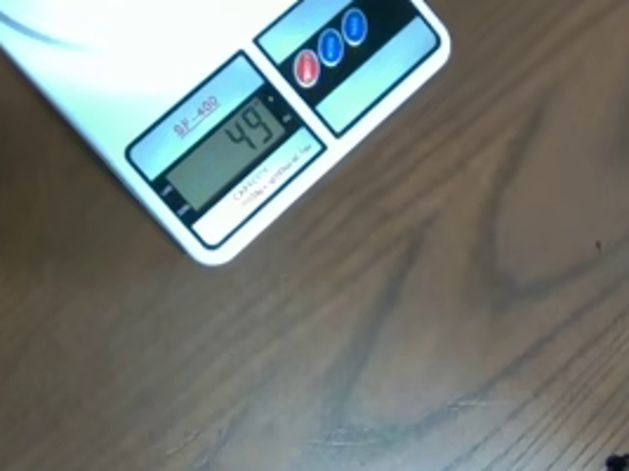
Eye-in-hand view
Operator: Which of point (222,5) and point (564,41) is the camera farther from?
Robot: point (564,41)
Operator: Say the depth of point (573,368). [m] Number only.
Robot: 0.353
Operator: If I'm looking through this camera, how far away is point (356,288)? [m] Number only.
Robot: 0.339
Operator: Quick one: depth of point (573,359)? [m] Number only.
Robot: 0.354
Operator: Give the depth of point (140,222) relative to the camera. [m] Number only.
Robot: 0.325
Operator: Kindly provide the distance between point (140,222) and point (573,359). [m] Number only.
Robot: 0.201
